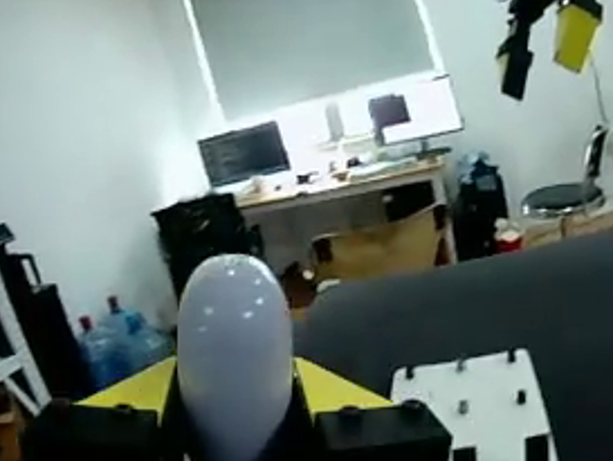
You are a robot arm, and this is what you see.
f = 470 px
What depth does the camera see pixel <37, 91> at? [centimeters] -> 207.8
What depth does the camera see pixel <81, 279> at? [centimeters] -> 223.9
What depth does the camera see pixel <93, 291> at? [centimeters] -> 229.9
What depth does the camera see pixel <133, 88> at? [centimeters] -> 283.9
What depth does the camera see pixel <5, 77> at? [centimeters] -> 189.0
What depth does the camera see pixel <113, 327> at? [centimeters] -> 202.3
